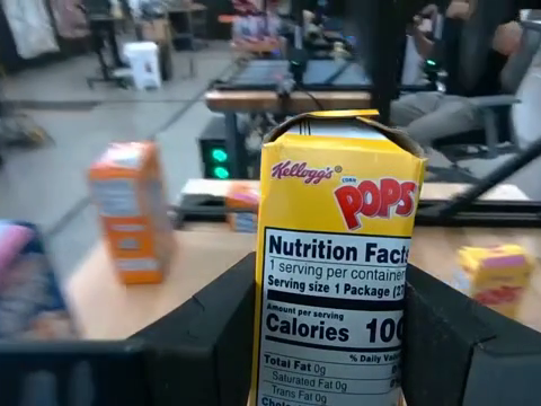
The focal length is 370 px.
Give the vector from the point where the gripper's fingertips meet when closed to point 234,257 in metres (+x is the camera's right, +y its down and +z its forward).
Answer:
(-0.054, 0.039, 0.286)

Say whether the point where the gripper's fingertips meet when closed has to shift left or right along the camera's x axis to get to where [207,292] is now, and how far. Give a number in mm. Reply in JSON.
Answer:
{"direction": "left", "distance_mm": 29}

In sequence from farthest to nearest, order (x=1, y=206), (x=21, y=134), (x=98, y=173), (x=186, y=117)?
(x=186, y=117)
(x=21, y=134)
(x=1, y=206)
(x=98, y=173)

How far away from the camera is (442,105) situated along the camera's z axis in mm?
2093

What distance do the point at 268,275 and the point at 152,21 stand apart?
20.224 ft

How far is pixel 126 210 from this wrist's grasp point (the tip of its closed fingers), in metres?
0.25

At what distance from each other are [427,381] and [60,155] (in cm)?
381.1

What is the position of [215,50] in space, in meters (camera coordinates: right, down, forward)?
(-0.900, -2.546, 6.145)

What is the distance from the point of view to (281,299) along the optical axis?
0.265 feet

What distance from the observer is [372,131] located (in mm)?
87

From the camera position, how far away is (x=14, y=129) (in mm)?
3670

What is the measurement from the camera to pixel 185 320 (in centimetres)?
6.5

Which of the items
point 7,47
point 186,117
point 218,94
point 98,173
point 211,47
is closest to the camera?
point 98,173

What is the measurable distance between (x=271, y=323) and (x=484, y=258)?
0.41 meters

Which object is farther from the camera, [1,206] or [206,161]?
[1,206]

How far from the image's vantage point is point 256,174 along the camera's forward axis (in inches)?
97.41

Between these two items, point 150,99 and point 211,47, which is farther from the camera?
point 211,47

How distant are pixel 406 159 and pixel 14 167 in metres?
3.73

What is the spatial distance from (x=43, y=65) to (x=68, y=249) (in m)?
5.45

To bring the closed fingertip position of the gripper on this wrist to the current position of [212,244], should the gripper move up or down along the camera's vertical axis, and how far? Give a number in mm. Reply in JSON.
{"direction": "down", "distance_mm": 27}

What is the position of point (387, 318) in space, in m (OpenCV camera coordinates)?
(0.025, 0.025, 0.077)

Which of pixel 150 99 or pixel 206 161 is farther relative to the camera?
pixel 150 99

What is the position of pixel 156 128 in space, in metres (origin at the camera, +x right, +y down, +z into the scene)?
(-1.193, -0.787, 3.904)

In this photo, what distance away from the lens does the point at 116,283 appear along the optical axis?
0.36 meters

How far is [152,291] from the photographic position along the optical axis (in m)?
0.35

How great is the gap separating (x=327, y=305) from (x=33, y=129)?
4.38 meters

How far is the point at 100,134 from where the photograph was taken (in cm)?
376.9
